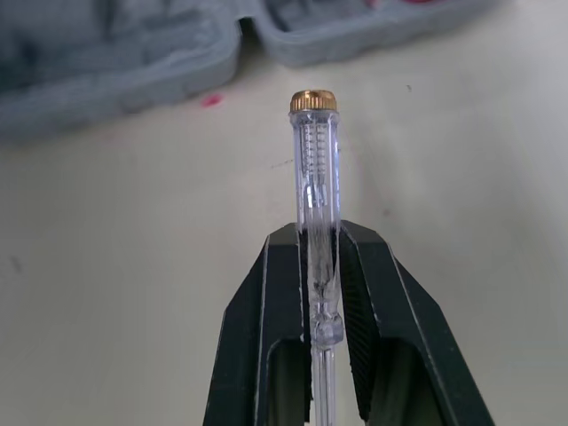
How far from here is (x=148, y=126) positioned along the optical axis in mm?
136

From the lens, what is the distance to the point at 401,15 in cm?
14.2

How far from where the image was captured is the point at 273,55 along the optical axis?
14.2 cm

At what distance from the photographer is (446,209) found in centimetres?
13.6

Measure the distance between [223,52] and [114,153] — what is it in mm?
56

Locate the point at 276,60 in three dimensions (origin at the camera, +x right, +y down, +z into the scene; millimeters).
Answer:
(-4, -64, 145)

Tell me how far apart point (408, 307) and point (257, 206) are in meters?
0.078

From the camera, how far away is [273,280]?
6.7cm

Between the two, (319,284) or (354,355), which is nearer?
(354,355)

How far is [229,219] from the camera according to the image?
128mm

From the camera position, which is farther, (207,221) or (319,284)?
(207,221)

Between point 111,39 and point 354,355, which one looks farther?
point 111,39

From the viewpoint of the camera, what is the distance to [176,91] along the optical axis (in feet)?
0.444

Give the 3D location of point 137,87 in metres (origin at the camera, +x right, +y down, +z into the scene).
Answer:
(-0.055, -0.047, 0.128)

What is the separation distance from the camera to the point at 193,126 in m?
0.137

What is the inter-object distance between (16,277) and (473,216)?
0.555 ft

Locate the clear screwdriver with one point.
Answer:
(312,169)

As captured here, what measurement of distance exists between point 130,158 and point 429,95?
12.5cm
